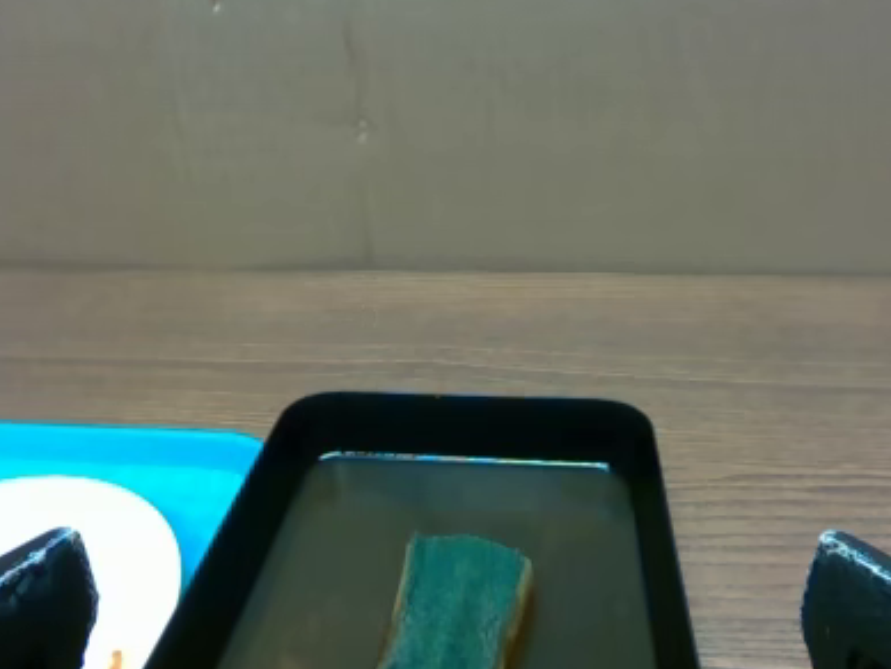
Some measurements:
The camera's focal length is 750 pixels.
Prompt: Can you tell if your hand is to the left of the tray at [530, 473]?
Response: yes

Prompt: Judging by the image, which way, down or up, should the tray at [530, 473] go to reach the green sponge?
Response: down

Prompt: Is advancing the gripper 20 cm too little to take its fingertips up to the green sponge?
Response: no

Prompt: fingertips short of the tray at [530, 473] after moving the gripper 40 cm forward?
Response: no

